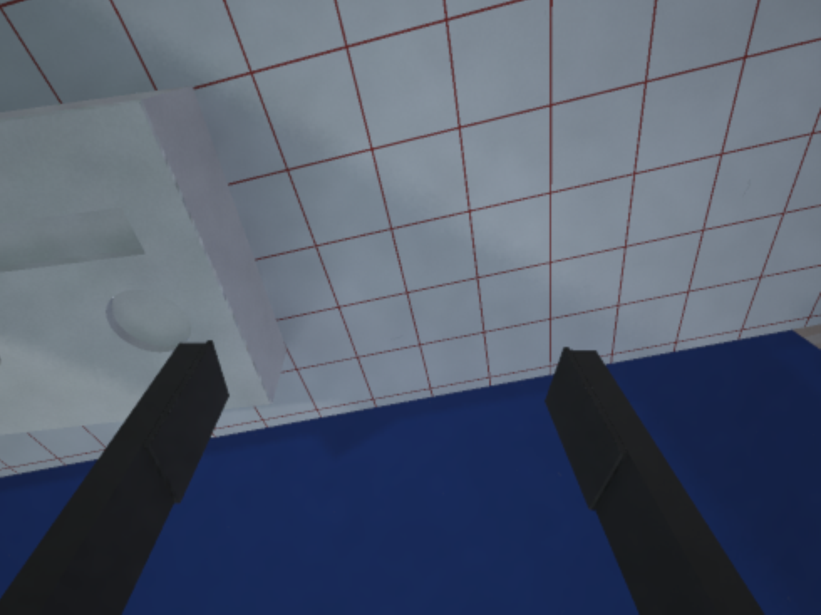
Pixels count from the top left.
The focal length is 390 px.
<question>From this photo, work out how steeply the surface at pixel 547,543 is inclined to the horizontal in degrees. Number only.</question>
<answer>90</answer>
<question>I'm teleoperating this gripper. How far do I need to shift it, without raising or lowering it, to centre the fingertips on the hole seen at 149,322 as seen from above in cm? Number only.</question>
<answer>7.4</answer>
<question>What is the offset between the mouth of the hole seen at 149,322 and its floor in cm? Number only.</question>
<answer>0.3</answer>
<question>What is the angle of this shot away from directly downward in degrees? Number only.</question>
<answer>36</answer>
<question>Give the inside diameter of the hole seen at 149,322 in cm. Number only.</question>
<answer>2.5</answer>
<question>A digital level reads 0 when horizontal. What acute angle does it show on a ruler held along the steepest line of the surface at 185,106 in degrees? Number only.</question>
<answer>90</answer>
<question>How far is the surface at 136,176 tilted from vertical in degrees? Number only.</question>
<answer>90</answer>
